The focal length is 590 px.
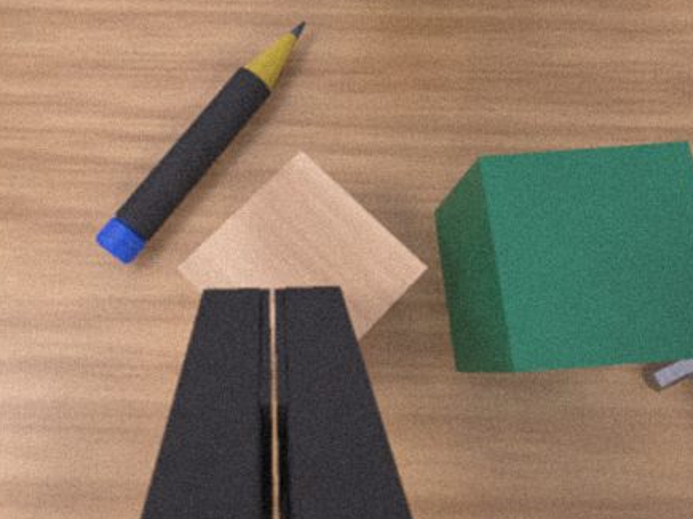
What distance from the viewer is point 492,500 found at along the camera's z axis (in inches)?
5.98

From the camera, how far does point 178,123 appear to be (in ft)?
0.54

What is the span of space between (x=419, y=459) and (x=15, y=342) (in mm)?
109

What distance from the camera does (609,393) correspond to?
159mm

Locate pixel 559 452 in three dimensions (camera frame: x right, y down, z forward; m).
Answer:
(0.052, 0.048, 0.155)

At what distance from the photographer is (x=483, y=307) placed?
0.425 feet

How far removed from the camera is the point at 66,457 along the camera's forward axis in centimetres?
14.5

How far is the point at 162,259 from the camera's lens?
15.6 cm

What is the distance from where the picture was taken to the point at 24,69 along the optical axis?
16.4 cm

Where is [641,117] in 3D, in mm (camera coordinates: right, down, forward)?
(84, -41, 174)

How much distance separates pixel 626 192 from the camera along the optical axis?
0.12m
